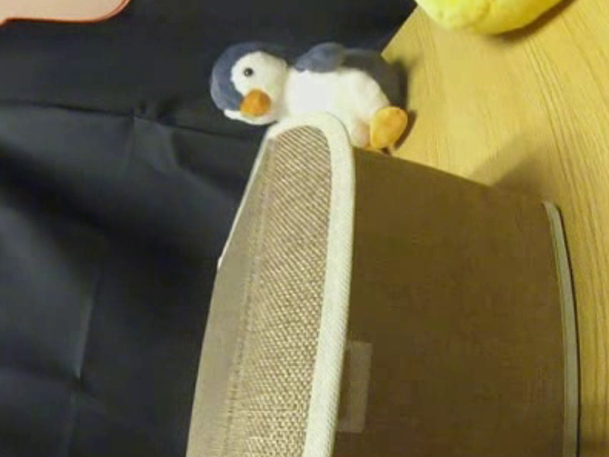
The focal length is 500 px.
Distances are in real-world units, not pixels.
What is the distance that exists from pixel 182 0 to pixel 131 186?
0.44 meters

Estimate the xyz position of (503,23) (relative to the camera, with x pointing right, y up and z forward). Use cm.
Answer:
(14.0, 16.8, 31.0)

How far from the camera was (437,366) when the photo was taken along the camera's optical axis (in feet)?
0.66

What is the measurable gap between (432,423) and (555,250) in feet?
0.47

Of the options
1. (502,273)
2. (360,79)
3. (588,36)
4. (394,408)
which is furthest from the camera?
(360,79)

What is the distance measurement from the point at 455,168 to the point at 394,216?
224 mm

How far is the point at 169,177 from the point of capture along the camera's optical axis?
991 mm

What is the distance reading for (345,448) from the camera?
0.17 meters

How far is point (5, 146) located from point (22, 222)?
215mm

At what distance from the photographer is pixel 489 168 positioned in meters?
0.37

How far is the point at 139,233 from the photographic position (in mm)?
947

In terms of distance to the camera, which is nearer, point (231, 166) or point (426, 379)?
point (426, 379)

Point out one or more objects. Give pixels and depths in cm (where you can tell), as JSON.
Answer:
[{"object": "toy penguin", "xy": [309, 90], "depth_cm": 50.8}, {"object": "box lid", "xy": [276, 362]}, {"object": "storage box", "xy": [460, 377], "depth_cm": 20.2}]

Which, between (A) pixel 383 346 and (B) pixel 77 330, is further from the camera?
(B) pixel 77 330

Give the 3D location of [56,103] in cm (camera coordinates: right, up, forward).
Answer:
(-54.1, 33.5, 100.2)

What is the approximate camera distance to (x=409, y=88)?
0.54m

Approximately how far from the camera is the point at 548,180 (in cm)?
30.5

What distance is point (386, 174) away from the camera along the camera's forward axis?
23.7 cm
